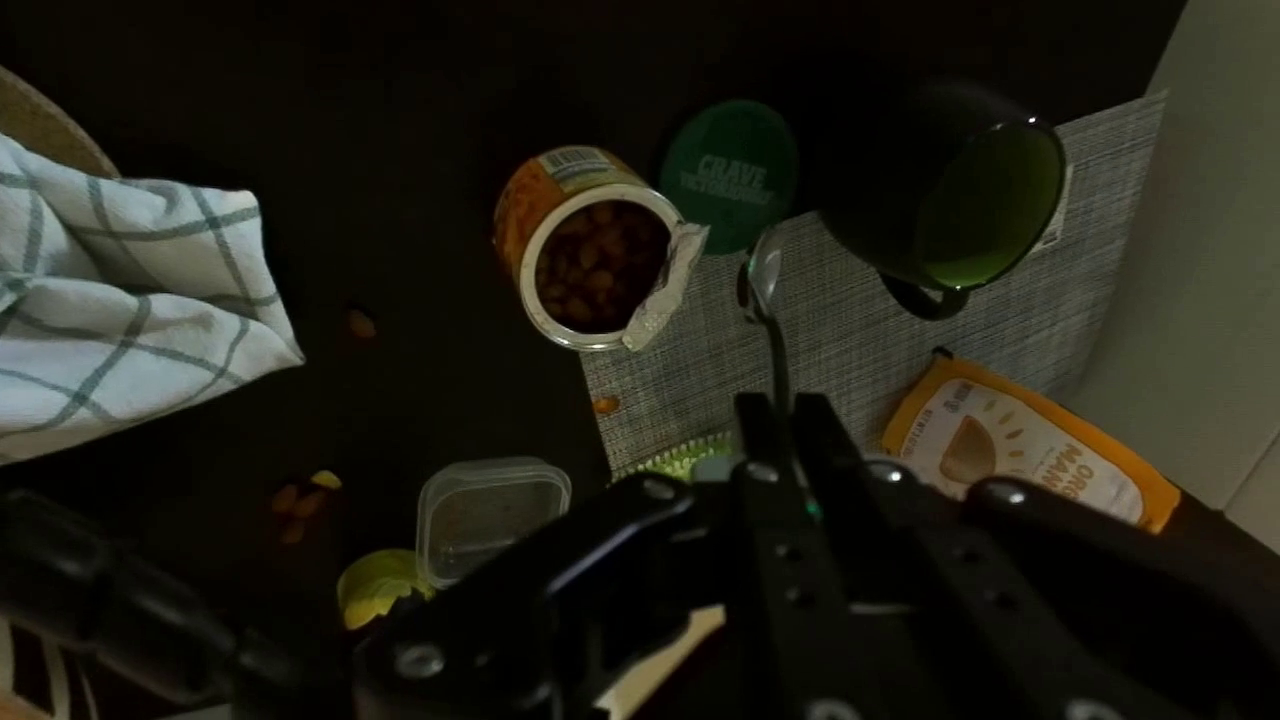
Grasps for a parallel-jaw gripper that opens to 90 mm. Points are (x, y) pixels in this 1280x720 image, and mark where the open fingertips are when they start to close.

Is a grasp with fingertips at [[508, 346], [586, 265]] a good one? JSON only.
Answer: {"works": true}

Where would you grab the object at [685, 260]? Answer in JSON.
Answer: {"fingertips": [[504, 313], [554, 273]]}

